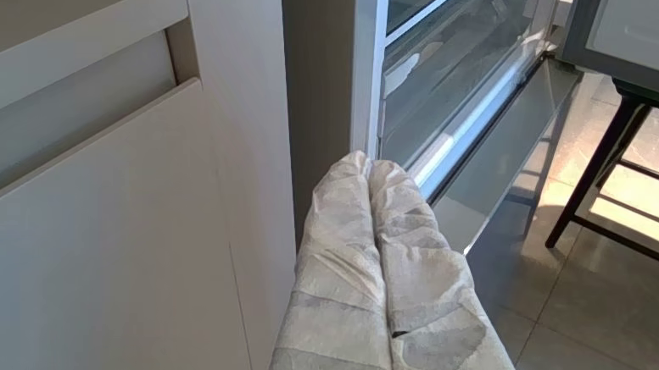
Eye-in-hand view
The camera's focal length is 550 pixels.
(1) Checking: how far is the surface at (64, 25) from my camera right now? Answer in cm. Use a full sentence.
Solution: Looking through the camera, the surface at (64, 25) is about 22.2 centimeters away.
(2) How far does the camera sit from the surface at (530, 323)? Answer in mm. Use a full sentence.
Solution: In this image, the depth of the surface at (530, 323) is roughly 1342 millimeters.
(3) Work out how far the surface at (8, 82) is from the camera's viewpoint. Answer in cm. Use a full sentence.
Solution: The camera is separated from the surface at (8, 82) by 21.2 centimeters.
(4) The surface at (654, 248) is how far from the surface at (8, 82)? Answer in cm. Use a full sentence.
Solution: The segment joining the surface at (8, 82) and the surface at (654, 248) has a length of 168.8 centimeters.
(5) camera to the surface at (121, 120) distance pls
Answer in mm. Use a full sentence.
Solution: The surface at (121, 120) has a depth from the camera of 262 millimeters.
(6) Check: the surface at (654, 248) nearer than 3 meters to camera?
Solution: Yes.
